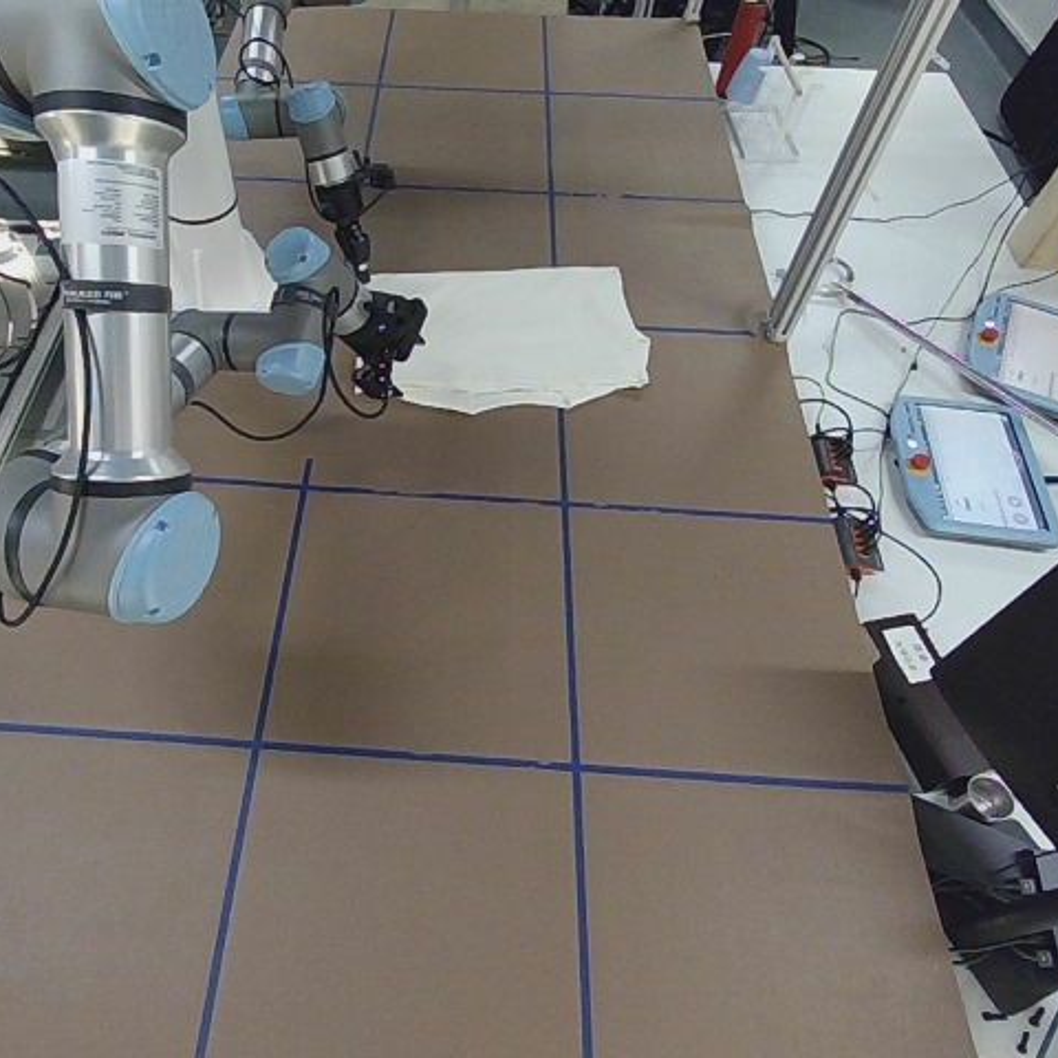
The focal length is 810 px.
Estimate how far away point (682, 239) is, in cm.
161.2
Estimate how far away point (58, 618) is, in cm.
111.8
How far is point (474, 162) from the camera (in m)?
1.763
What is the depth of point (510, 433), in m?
1.311
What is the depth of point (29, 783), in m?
0.991
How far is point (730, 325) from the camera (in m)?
1.462
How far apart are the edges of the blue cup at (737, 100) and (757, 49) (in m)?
0.111
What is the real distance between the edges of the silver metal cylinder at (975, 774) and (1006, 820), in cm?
6.8
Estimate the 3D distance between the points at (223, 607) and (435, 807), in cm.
39.6
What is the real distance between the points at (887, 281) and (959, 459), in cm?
51.3
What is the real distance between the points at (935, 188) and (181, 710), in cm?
199.5
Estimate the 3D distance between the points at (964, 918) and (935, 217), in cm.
150.9
